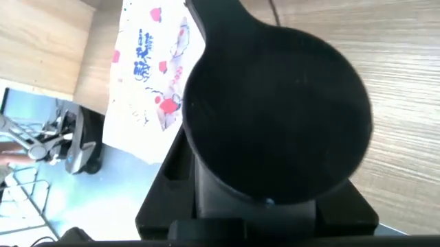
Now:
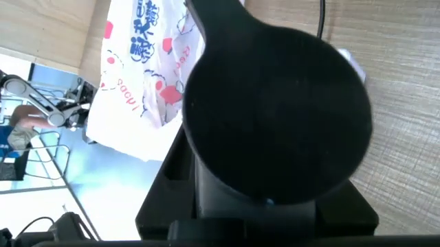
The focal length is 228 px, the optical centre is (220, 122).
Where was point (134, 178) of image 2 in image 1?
[122, 205]
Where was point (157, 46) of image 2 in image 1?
[155, 67]
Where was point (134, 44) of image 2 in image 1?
[136, 67]
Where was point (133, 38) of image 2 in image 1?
[135, 62]
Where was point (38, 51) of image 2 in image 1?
[36, 81]
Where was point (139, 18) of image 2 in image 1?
[140, 46]
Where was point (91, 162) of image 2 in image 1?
[74, 195]
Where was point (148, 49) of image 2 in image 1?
[147, 70]
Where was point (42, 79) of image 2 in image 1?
[16, 114]
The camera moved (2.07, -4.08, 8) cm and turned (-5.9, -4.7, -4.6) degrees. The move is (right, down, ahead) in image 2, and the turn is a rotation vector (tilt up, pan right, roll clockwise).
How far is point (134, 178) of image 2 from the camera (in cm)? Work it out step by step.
Same point in image 1: (122, 205)
Lens distortion: small
Without the rotation = (122, 205) rotated by (5.9, 4.7, 4.6) degrees = (141, 170)
Parallax in y = 170 − 178 = -8 px, too small to triangulate
Depth by eye ≈ 172.3 cm
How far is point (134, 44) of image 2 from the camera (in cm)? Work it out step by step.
Same point in image 1: (136, 67)
Lens distortion: small
Without the rotation = (136, 67) rotated by (5.9, 4.7, 4.6) degrees = (160, 37)
Parallax in x = 160 − 134 = 26 px
Pixels from centre = 160 − 220 = -60 px
Depth = (focal length × move right − pixels from centre × move ahead) / parallax = (228 × 2.07 − (-60) × 8) / 26 = (471.96 − (-480)) / 26 = 951.96 / 26 = 36.6 cm
